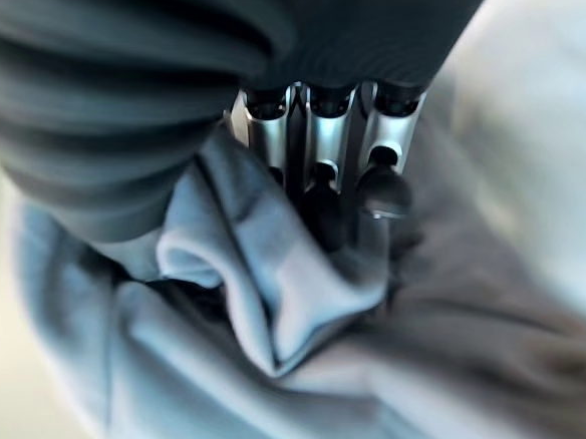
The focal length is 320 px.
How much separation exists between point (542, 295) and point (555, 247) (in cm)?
3.0

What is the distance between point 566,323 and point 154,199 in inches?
7.30

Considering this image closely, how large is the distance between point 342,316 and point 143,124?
7.4 cm

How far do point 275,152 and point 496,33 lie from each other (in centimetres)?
17.4

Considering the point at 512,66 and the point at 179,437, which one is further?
the point at 512,66

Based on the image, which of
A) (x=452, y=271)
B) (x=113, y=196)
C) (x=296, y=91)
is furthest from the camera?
(x=452, y=271)

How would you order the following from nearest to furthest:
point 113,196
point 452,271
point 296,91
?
point 113,196
point 296,91
point 452,271

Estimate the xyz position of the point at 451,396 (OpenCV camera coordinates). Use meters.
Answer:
(0.054, 0.061, 0.111)

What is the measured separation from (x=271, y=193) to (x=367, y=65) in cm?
4.2

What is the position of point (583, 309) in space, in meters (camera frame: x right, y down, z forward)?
(0.140, 0.044, 0.159)

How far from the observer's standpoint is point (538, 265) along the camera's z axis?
0.17 metres

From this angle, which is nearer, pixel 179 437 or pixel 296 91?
pixel 179 437

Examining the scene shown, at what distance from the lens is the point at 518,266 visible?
6.72 inches

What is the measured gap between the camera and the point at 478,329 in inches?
5.74

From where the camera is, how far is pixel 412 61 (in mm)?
80

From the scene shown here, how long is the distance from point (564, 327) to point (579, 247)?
0.160ft

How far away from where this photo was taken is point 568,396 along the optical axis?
5.15 inches

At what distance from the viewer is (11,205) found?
0.08 metres

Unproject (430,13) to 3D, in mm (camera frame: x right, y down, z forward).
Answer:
(27, -41, 66)

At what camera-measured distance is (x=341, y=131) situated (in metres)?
0.12

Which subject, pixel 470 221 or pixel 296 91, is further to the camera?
pixel 470 221

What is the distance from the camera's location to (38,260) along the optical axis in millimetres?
88

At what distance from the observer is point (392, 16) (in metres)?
0.07
